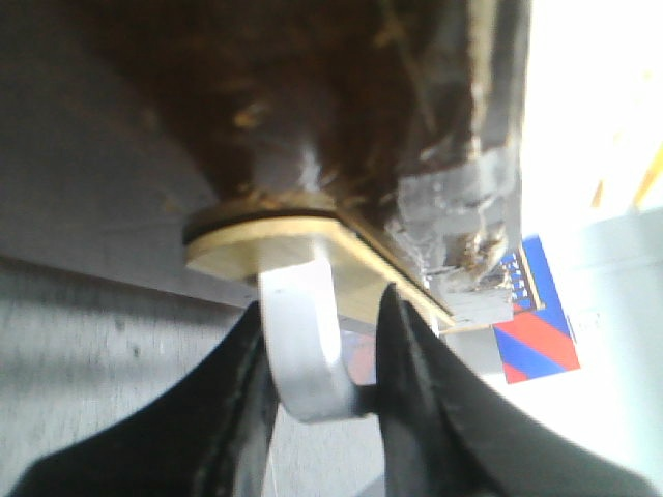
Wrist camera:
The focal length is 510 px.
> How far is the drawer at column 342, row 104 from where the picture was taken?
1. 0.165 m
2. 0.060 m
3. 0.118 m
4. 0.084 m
2.
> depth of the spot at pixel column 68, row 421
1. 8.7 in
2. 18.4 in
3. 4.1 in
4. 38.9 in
1.
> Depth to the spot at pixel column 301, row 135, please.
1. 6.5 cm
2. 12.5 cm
1.
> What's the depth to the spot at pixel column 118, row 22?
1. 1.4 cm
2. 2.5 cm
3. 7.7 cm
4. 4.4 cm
4.
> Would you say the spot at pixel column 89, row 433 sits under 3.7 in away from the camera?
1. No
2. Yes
1.
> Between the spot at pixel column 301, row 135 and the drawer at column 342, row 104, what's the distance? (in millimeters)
8 mm
